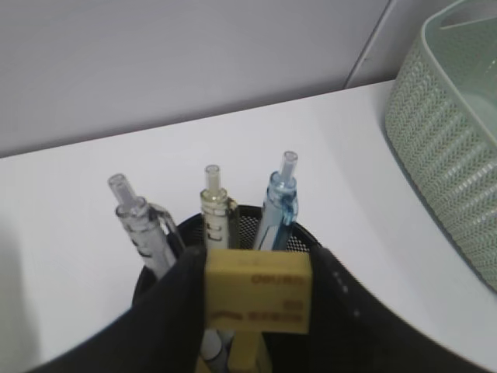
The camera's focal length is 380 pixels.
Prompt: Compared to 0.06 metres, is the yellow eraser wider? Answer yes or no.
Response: No.

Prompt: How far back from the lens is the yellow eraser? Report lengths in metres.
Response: 0.10

